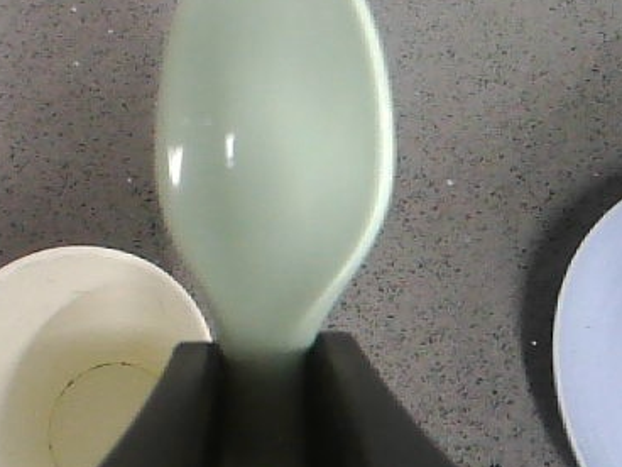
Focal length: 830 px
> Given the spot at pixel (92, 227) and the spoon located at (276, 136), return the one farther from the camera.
spot at pixel (92, 227)
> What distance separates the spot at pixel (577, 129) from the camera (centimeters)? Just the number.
46.9
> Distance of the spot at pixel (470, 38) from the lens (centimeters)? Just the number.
48.3
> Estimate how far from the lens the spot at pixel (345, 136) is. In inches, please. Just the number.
4.8
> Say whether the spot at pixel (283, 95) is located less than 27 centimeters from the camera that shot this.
yes
